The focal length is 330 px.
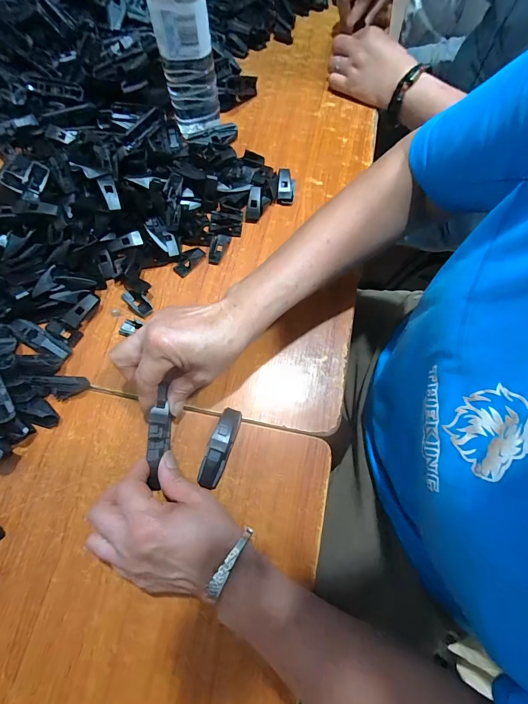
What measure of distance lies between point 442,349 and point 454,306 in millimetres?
32

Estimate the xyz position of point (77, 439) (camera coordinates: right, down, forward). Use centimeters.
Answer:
(-19.0, 8.9, 33.7)

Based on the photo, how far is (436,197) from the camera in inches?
11.00

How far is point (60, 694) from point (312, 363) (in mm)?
358

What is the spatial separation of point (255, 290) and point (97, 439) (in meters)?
0.220

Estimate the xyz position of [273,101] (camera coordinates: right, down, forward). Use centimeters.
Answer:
(1.4, -38.7, 51.3)

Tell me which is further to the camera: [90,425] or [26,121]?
[26,121]

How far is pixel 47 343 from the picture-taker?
0.351 metres

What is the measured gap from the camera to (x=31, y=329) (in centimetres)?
35.8

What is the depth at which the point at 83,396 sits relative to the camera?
0.349 meters

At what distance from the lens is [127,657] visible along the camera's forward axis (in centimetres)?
28.0

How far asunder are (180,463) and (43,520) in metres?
0.139

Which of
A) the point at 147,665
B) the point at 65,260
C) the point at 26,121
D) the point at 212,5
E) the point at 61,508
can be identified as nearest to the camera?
the point at 147,665

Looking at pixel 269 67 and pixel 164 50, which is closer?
pixel 164 50

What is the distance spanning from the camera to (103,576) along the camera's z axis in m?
0.302

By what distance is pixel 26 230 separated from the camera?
36.9 cm

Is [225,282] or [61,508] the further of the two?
[225,282]

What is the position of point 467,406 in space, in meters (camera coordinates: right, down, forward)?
(0.139, 0.037, 0.227)

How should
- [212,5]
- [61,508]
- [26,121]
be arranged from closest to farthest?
[61,508]
[26,121]
[212,5]

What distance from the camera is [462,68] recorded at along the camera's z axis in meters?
0.629

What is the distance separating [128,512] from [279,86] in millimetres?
621

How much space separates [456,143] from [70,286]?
38.7 centimetres

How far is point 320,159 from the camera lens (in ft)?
1.534
